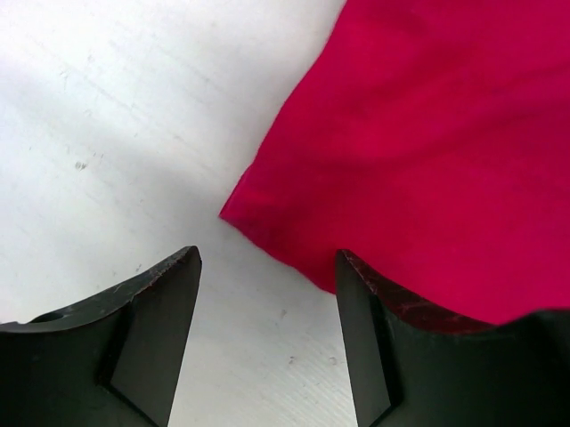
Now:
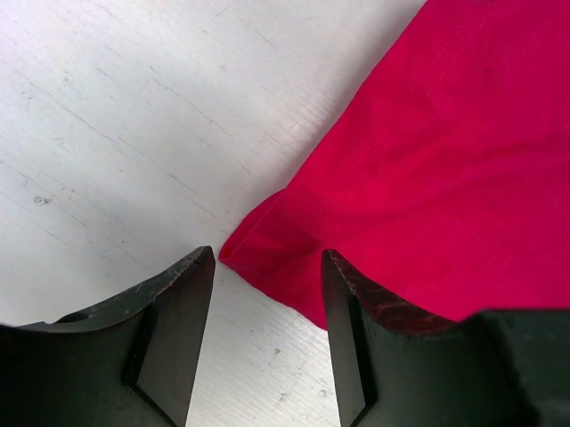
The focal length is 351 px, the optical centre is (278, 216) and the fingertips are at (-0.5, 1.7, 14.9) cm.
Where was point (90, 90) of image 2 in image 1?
[108, 63]
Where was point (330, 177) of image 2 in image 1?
[313, 121]
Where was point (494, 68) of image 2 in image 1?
out of view
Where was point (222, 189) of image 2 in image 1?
[220, 147]
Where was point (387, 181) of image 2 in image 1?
[383, 123]
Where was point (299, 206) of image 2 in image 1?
[285, 156]
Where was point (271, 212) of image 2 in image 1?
[255, 166]
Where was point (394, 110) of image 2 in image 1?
[379, 37]
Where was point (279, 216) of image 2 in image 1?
[264, 170]
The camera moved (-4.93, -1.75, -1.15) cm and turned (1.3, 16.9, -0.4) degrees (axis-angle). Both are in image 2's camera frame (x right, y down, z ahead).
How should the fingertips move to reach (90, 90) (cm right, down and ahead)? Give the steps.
In image 1: (108, 63)
Lens distortion: small
Corrected for the turn = (108, 63) rotated by (-1.3, -16.9, 0.4) degrees = (-42, 38)
Disparity in x = -42 - 90 = -132 px
Pixels from centre = -42 - 278 = -320 px
Depth = (focal length × move right - pixels from centre × move ahead) / disparity = (351 × (-4.93) - (-320) × (-1.15)) / (-132) = (-1730.43 - 368) / (-132) = -2098.43 / (-132) = 15.9 cm
Right of the camera = (x - centre x) × depth / focal length = (90 - 278) × 15.9 / 351 = -8.5 cm
Down from the camera = (y - centre y) × depth / focal length = (90 - 216) × 15.9 / 351 = -5.7 cm
Offset = (right, down, depth) - fingertips = (-8.5, -5.7, 15.9) - (-0.5, 1.7, 14.9) = (-8.0, -7.4, 1.0) cm
Between the fingers? no
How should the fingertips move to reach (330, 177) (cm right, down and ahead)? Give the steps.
In image 1: (313, 121)
Lens distortion: small
Corrected for the turn = (313, 121) rotated by (-1.3, -16.9, 0.4) degrees = (209, 128)
Disparity in x = 209 - 330 = -121 px
Pixels from centre = 209 - 278 = -69 px
Depth = (focal length × move right - pixels from centre × move ahead) / disparity = (351 × (-4.93) - (-69) × (-1.15)) / (-121) = (-1730.43 - 79.35) / (-121) = -1809.78 / (-121) = 15.0 cm
Right of the camera = (x - centre x) × depth / focal length = (330 - 278) × 15.0 / 351 = 2.2 cm
Down from the camera = (y - centre y) × depth / focal length = (177 - 216) × 15.0 / 351 = -1.7 cm
Offset = (right, down, depth) - fingertips = (2.2, -1.7, 15.0) - (-0.5, 1.7, 14.9) = (2.7, -3.4, 0.1) cm
Between the fingers? no
